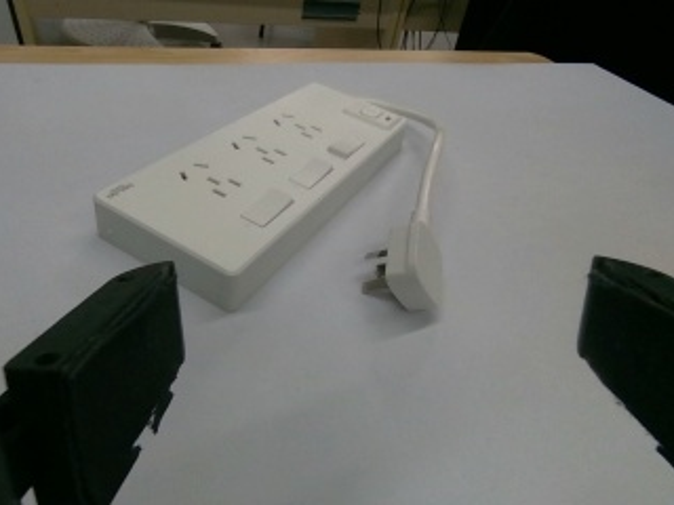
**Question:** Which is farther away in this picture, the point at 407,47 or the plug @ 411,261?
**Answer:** point at 407,47

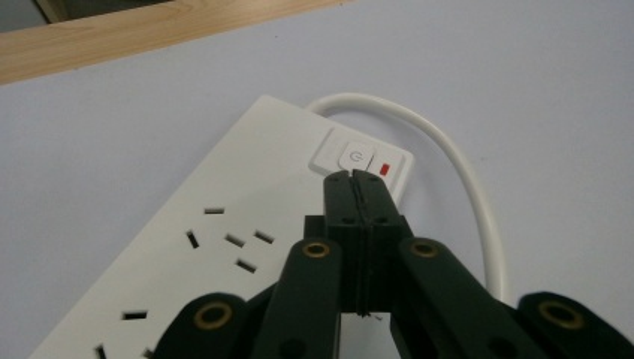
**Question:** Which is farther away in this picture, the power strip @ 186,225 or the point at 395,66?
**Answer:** point at 395,66

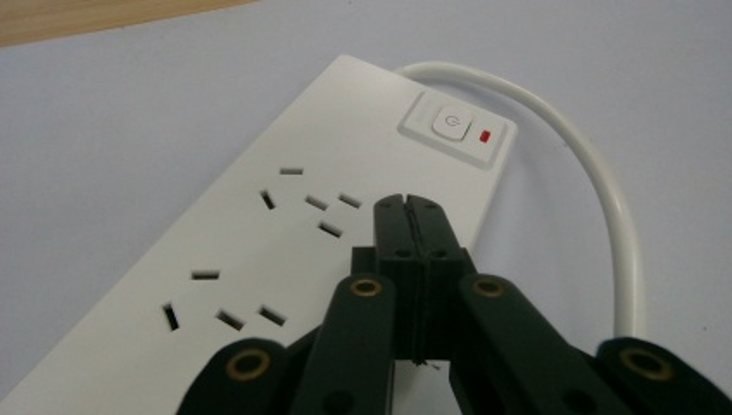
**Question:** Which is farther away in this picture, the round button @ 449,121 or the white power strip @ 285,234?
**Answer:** round button

